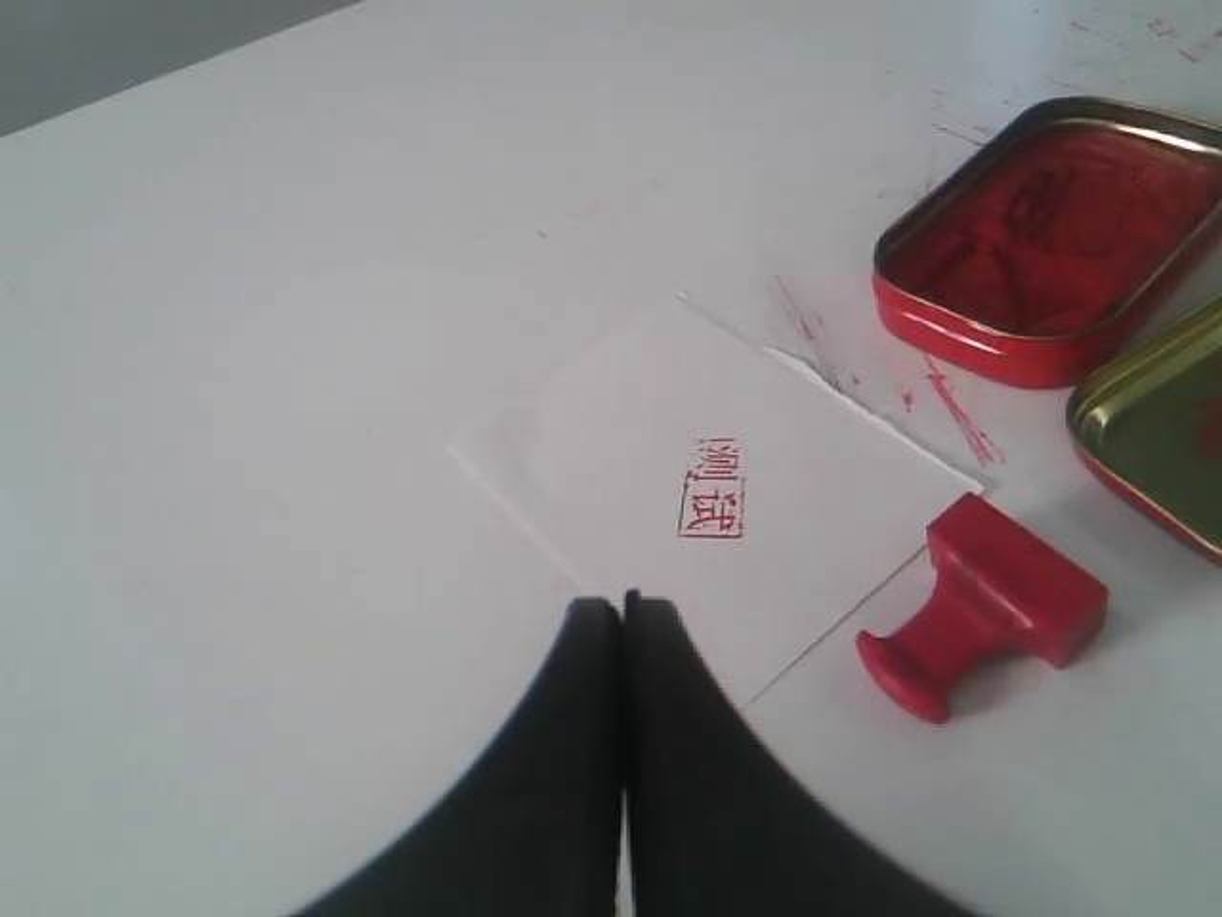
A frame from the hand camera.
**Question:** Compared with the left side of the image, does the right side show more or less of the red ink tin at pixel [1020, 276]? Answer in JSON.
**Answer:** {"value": "more"}

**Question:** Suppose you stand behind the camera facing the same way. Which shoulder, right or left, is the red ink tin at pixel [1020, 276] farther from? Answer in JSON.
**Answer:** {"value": "left"}

